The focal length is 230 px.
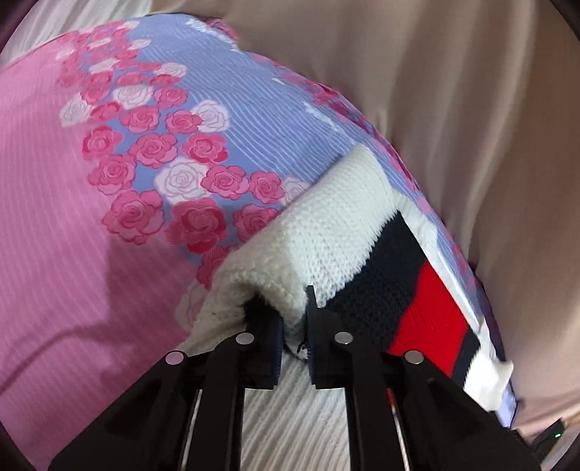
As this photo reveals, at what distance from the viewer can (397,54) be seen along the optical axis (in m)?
0.260

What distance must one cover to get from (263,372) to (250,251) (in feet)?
0.197

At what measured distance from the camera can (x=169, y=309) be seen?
114mm

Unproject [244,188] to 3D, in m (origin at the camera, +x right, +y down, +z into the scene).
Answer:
(-0.036, -0.037, 0.178)

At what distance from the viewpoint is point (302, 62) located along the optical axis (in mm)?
329

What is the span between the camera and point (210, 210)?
6.12 inches

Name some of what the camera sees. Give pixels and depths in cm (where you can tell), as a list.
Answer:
- white knit sweater (331, 231): 14.8 cm
- pink rose bedsheet (50, 201)
- beige curtain (462, 103): 23.7 cm

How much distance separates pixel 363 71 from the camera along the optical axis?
0.994 ft

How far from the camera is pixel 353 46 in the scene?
278 mm

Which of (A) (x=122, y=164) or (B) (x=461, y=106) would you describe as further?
(B) (x=461, y=106)

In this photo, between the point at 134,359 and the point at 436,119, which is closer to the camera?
the point at 134,359

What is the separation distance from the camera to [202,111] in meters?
0.191

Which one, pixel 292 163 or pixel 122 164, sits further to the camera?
pixel 292 163

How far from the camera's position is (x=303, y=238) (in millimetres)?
132

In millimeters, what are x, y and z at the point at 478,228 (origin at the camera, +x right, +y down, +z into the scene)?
(328, -14, 307)

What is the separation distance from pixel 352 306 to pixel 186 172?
153mm

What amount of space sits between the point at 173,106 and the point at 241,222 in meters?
0.140

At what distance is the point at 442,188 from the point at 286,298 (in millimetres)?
365
